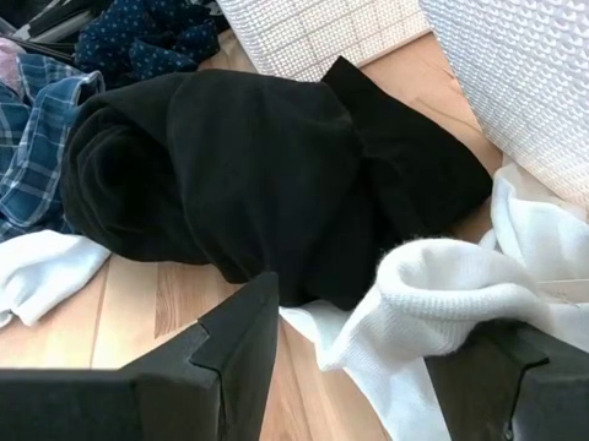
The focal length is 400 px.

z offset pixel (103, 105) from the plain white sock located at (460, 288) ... 18 centimetres
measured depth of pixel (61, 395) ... 3 centimetres
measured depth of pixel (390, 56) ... 37 centimetres
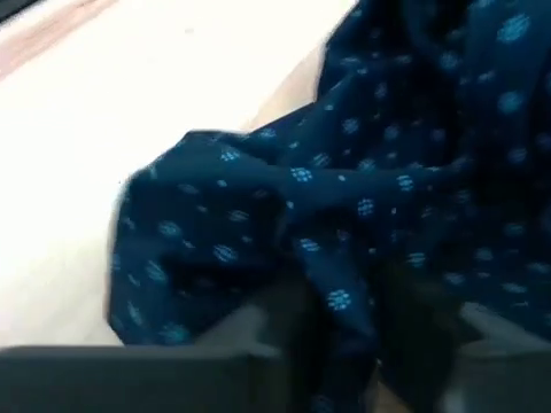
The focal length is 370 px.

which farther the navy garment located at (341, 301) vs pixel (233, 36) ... Pixel (233, 36)
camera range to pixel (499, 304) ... 10 centimetres
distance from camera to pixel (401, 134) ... 12 centimetres
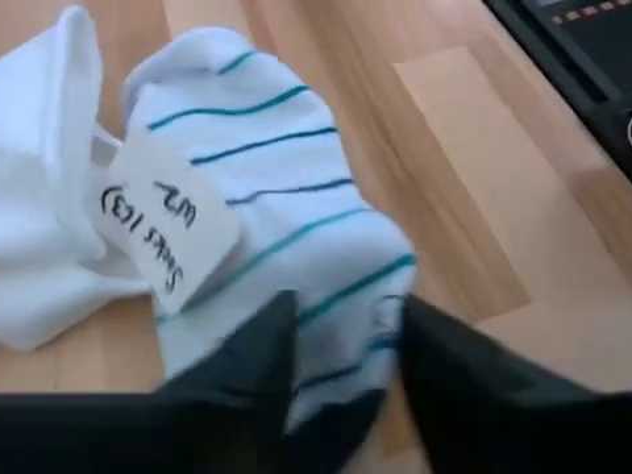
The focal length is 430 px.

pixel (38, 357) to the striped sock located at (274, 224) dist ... 9 centimetres
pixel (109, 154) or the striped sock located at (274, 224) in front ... The striped sock located at (274, 224)
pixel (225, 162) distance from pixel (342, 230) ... 4 centimetres
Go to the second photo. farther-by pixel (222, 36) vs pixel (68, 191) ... 4 centimetres
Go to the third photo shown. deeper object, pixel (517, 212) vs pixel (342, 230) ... Pixel (517, 212)
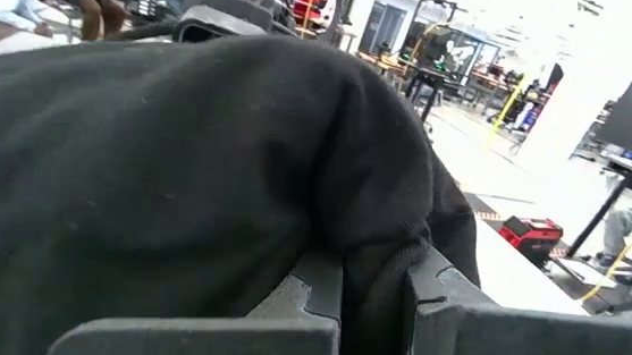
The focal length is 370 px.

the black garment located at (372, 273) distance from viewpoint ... 8 centimetres
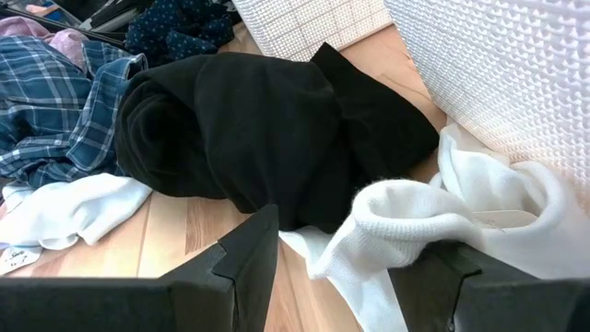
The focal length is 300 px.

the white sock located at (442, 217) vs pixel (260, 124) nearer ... The white sock located at (442, 217)
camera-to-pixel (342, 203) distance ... 19 centimetres
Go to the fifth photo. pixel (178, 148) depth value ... 26 centimetres
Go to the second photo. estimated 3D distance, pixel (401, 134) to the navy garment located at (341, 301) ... 6 centimetres
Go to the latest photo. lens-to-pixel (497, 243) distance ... 13 centimetres
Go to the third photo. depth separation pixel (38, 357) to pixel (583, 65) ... 5 centimetres
